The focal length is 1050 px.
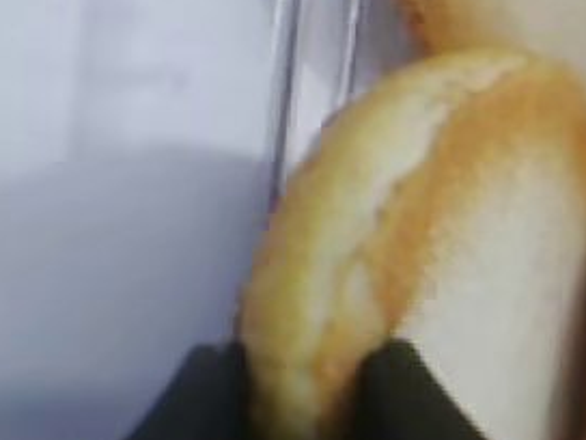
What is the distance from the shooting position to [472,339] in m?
0.136

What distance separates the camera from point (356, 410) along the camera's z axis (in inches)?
4.37

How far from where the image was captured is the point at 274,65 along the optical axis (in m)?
0.214

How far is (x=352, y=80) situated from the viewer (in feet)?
0.705

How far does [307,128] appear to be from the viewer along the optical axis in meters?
0.214

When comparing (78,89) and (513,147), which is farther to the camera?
(78,89)

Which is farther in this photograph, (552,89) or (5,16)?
(5,16)

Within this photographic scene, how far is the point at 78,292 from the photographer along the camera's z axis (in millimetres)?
212

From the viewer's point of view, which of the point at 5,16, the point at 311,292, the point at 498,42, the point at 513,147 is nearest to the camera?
the point at 311,292

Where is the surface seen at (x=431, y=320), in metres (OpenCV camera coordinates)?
(0.017, 0.012, 0.128)

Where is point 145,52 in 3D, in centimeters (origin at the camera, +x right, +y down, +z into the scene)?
(-3.0, -3.3, 21.1)

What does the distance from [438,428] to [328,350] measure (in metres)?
0.018

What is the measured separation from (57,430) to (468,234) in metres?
0.114

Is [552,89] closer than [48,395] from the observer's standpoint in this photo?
Yes

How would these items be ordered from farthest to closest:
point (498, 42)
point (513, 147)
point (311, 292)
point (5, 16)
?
1. point (5, 16)
2. point (498, 42)
3. point (513, 147)
4. point (311, 292)

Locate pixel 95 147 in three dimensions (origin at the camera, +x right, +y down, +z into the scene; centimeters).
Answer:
(-4.0, -1.4, 21.1)

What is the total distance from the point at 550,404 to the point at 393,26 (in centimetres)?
9.2

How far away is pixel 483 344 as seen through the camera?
0.138m

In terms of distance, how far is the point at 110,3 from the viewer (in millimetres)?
210

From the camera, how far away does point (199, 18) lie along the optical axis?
0.212 metres

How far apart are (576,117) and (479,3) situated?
4.3 cm

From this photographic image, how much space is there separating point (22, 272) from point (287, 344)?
0.374ft
